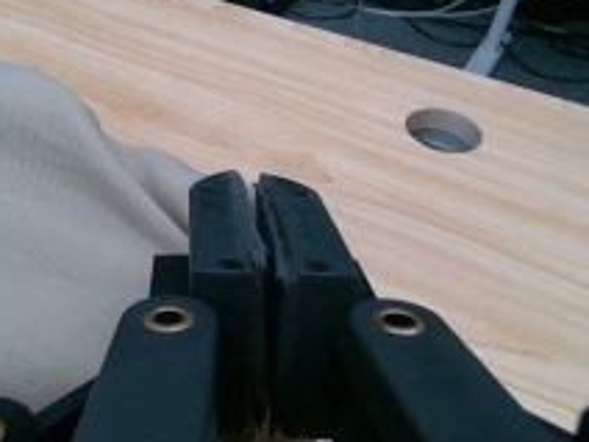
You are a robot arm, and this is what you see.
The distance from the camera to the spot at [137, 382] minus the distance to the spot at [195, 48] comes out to -404 millimeters.
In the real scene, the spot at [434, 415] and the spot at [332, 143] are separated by 344 millimeters, point to point.
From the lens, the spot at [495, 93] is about 464 millimeters away.
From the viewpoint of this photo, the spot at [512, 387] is 283 millimeters away.
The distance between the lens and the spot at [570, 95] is 1749 millimeters.
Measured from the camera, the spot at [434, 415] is 60 millimeters away.
